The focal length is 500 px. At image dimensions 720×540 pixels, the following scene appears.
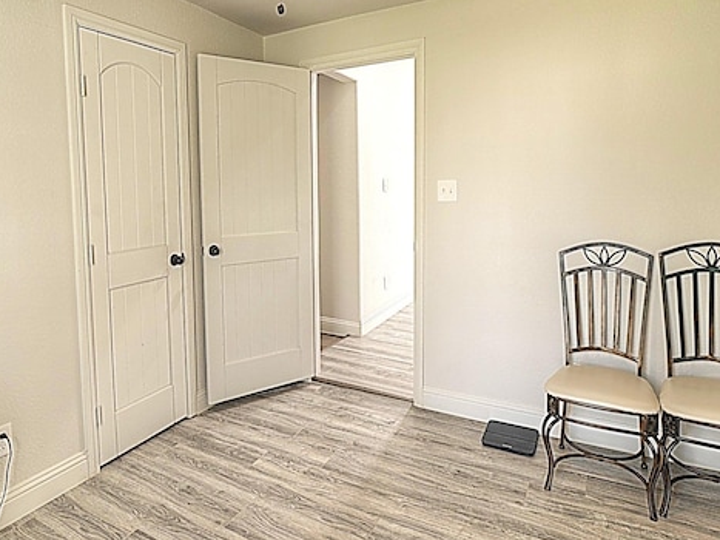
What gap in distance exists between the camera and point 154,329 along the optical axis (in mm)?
2714

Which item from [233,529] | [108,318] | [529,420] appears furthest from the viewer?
[529,420]

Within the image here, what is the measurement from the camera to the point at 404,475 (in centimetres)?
246

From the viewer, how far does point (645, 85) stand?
2.41 metres

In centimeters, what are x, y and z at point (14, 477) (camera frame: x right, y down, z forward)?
(-146, 87, 209)

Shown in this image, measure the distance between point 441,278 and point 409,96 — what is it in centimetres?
335

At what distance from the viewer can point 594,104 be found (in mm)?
2519

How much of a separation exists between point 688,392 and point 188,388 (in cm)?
251

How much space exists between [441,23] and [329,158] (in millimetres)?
1926

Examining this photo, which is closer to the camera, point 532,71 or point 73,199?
point 73,199

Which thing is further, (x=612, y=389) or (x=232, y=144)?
(x=232, y=144)

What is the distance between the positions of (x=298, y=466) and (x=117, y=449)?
3.05ft

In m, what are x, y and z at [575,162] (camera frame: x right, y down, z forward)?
(1.09, -0.55, 2.59)

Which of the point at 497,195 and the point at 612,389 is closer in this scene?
the point at 612,389

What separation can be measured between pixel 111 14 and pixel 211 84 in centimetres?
65

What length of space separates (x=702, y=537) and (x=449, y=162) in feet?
6.53

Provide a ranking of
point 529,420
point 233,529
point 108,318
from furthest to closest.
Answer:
1. point 529,420
2. point 108,318
3. point 233,529

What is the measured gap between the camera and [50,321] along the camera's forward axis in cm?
216

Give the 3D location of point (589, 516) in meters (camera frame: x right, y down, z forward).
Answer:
(0.93, 1.00, 2.20)

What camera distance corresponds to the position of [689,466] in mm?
2512

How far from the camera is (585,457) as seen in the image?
2563mm

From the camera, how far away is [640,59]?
240 cm

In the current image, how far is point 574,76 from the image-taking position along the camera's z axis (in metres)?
2.54
